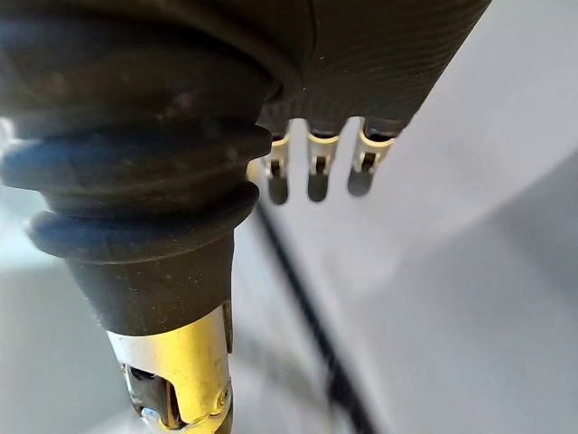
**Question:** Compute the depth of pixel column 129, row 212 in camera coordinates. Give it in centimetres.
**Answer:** 6.0 cm

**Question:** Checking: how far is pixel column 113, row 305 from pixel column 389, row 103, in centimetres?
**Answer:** 9.9 cm

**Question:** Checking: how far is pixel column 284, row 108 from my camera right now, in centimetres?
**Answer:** 9.7 cm

